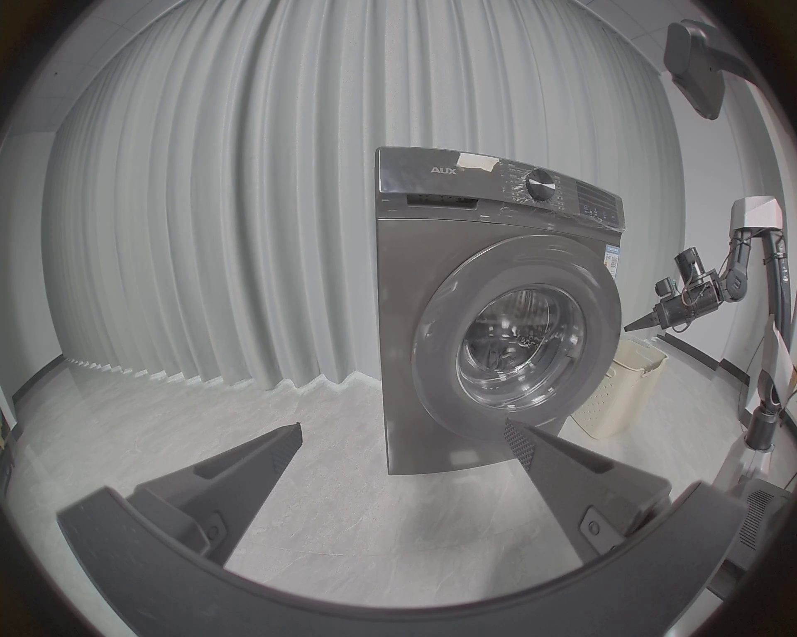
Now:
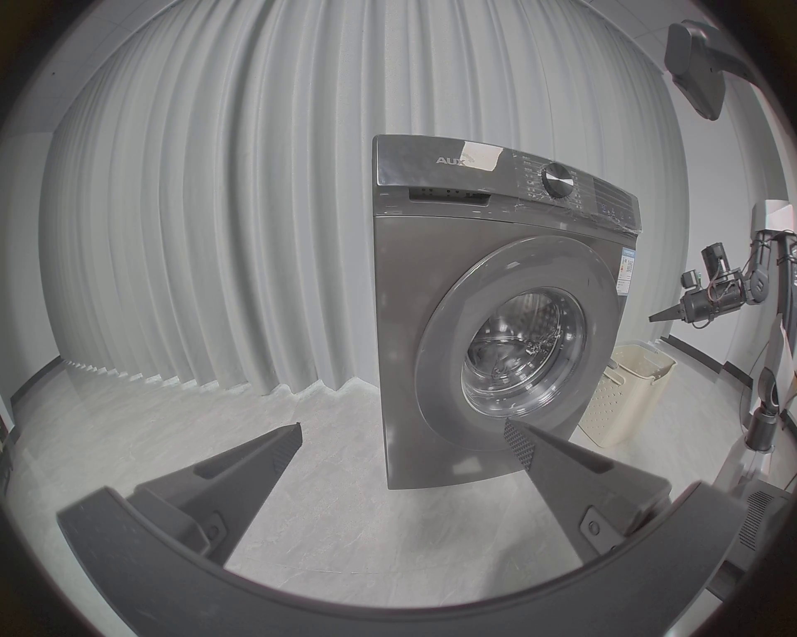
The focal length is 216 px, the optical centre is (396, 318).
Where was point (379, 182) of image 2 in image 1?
[381, 189]
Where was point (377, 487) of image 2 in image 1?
[378, 473]
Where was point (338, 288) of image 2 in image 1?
[341, 285]
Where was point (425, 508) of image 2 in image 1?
[424, 493]
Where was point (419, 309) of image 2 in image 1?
[416, 300]
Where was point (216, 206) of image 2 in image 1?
[224, 207]
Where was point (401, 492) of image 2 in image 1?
[401, 478]
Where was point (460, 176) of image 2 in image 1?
[452, 183]
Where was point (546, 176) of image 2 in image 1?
[529, 181]
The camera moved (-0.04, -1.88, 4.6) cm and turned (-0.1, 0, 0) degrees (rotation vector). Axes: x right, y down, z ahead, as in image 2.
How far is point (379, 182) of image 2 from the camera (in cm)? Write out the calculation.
Same point in image 1: (381, 189)
Lens distortion: too large to triangulate
Depth by eye ~ 26.1 cm
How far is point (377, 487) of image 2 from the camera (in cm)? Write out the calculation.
Same point in image 1: (378, 473)
Lens distortion: too large to triangulate
Depth by eye ~ 56.1 cm
